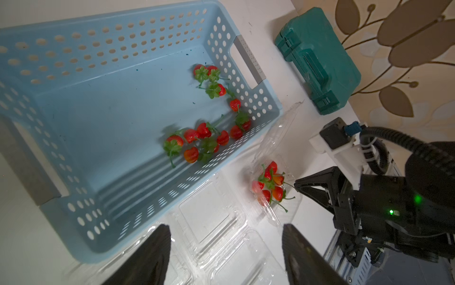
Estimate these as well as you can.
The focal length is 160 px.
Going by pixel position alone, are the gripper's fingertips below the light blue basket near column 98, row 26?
Yes.
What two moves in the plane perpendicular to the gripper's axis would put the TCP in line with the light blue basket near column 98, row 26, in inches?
Left: 5.9 in, then up: 4.5 in.
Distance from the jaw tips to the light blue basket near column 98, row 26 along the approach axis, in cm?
About 15.9 cm.
